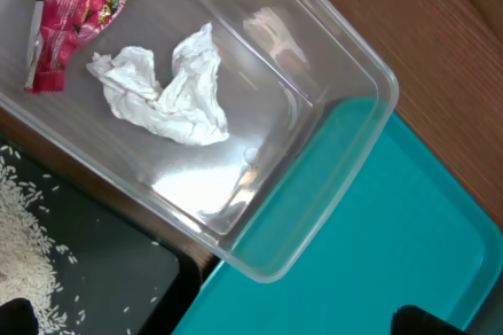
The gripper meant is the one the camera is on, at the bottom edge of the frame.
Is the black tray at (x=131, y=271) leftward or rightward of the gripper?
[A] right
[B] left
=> [B]
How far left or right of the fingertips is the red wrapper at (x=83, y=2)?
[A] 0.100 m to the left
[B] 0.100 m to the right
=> [A]
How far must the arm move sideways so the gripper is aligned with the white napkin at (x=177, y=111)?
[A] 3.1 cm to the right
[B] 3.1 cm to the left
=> [B]
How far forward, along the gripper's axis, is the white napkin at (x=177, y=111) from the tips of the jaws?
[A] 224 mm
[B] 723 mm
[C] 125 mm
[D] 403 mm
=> [A]
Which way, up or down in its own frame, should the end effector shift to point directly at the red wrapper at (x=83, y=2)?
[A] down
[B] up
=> [B]
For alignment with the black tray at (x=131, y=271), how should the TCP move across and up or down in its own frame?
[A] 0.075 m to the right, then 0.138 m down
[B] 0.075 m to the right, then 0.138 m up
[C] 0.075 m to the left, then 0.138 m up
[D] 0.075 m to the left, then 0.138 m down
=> [D]
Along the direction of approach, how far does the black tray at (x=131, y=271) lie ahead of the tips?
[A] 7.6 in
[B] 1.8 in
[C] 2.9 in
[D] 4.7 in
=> [A]
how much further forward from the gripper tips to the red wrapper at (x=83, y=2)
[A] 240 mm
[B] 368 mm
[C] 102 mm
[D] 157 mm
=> [A]
